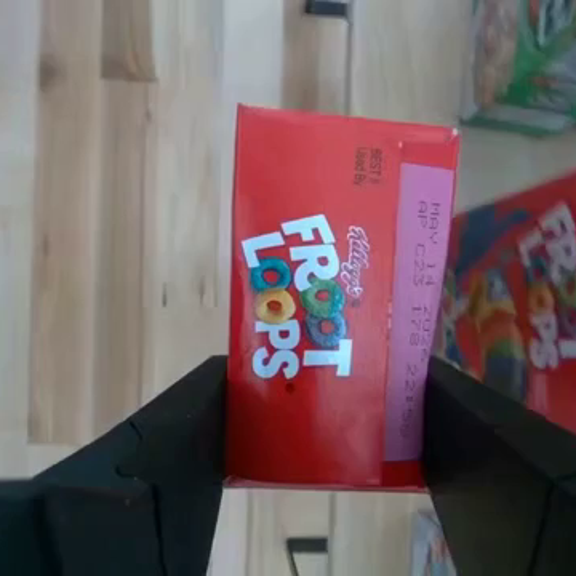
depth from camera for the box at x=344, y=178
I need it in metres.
0.090 metres
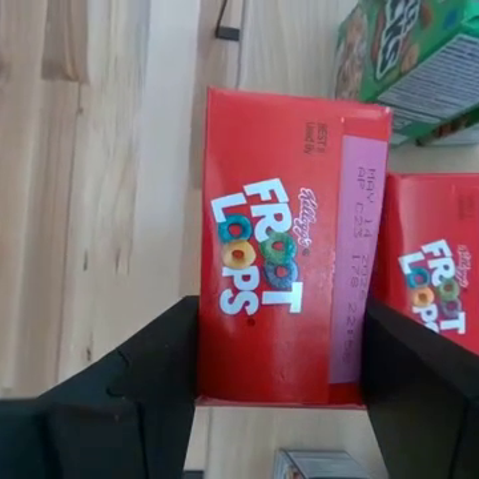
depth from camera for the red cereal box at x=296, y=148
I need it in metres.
0.090 metres
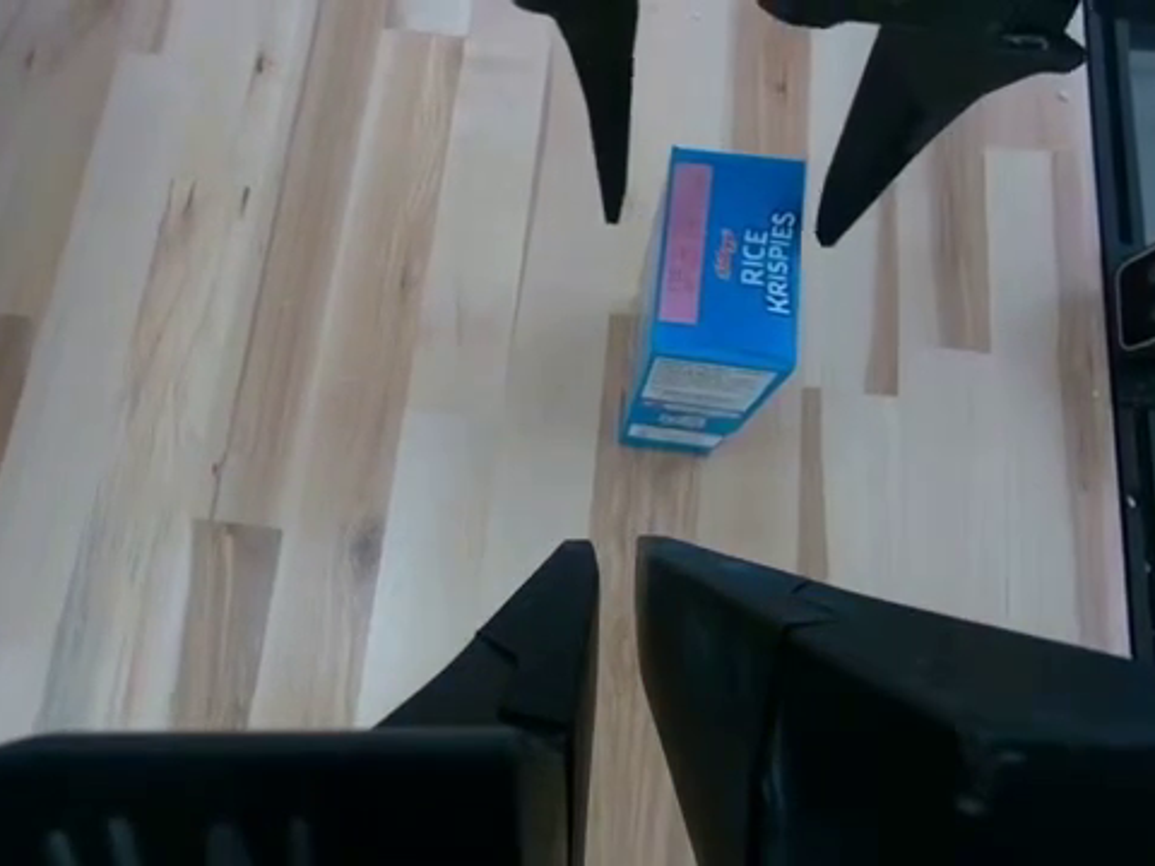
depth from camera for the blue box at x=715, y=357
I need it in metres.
0.233 metres
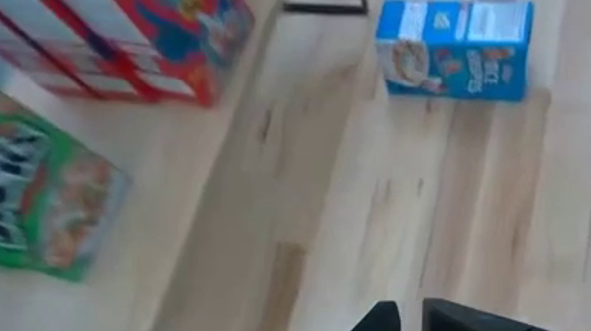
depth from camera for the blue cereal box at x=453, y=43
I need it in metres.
0.384 metres
